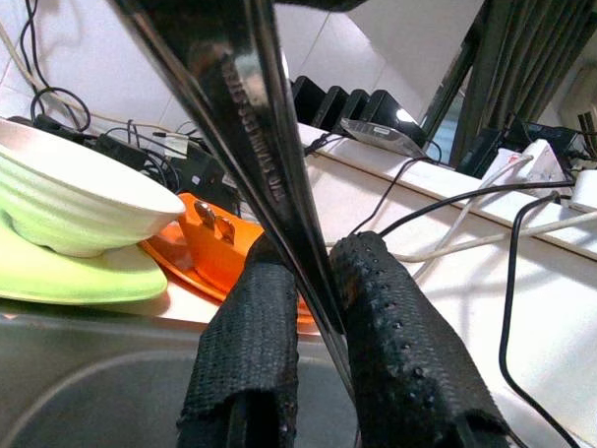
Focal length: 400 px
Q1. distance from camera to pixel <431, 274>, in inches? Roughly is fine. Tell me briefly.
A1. In this image, the depth of pixel <431, 274> is roughly 21in.

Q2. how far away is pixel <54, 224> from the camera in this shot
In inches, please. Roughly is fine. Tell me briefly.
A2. Looking through the camera, pixel <54, 224> is about 10in away.

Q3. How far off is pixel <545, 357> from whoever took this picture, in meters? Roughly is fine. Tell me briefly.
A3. The estimated depth of pixel <545, 357> from the camera is 0.42m.

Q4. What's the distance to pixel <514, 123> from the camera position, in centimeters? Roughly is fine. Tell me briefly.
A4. From the lens, pixel <514, 123> is about 54cm away.

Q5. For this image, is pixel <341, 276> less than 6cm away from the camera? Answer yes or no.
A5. No.

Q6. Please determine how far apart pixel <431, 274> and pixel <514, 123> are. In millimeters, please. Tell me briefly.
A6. Measured point to point, pixel <431, 274> and pixel <514, 123> are 240mm apart.

